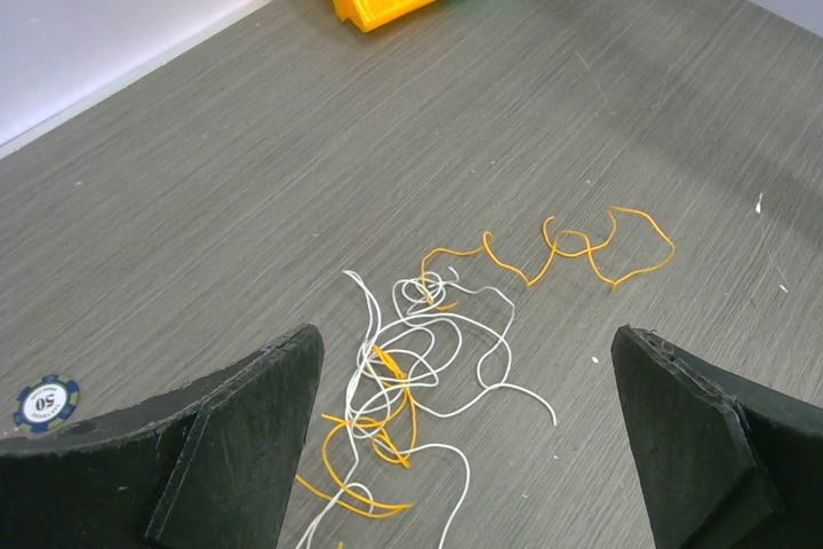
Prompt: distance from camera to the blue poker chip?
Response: ~0.346 metres.

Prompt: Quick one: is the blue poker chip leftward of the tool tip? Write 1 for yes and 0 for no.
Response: 1

